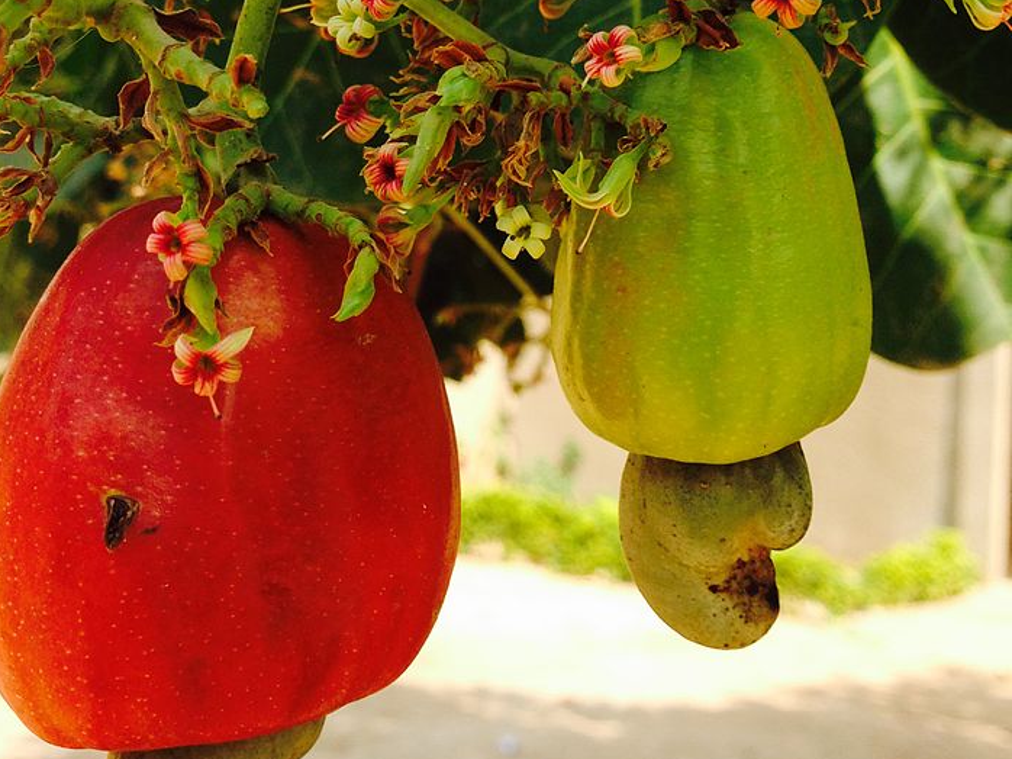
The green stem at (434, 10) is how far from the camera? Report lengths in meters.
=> 0.361
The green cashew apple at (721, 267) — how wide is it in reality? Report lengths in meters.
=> 0.045
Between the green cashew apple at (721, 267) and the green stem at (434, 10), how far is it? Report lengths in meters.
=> 0.055
